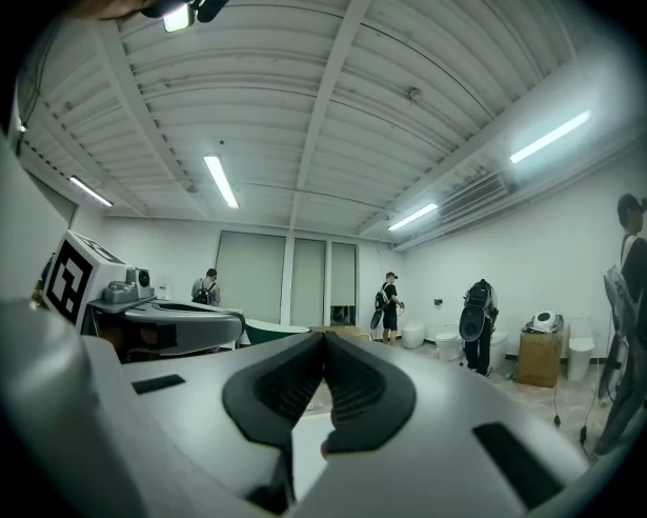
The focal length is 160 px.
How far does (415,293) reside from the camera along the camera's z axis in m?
3.822

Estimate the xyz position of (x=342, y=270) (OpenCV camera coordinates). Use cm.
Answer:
(48.2, 28.3, 401.9)

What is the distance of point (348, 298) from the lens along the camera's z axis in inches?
154.59

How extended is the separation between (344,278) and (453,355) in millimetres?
2889

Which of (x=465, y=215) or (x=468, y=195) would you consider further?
(x=465, y=215)

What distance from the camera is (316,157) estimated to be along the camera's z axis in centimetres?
183.3

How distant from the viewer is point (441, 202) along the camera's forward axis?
2188mm

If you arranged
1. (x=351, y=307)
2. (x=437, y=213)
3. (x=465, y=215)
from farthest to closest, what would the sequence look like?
(x=351, y=307), (x=437, y=213), (x=465, y=215)

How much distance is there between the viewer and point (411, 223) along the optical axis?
3.393 m

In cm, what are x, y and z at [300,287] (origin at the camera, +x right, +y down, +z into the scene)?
(-54.6, 68.3, 369.7)

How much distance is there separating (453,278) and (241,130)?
435.8 cm

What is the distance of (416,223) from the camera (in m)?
3.363

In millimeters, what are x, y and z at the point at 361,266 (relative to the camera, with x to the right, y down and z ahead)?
(983, 208, 4053)

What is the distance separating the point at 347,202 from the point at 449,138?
193.2 centimetres

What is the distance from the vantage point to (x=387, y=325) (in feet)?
10.014

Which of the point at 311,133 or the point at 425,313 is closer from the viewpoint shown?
the point at 311,133

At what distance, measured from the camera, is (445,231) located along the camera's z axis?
2706 millimetres

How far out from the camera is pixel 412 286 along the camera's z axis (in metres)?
3.907

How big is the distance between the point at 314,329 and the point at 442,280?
300.7cm

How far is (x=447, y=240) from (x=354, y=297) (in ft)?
8.564

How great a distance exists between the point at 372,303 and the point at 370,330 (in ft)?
2.188

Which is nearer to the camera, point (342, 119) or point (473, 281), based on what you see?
point (342, 119)

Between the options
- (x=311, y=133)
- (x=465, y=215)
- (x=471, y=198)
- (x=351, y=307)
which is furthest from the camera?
(x=351, y=307)
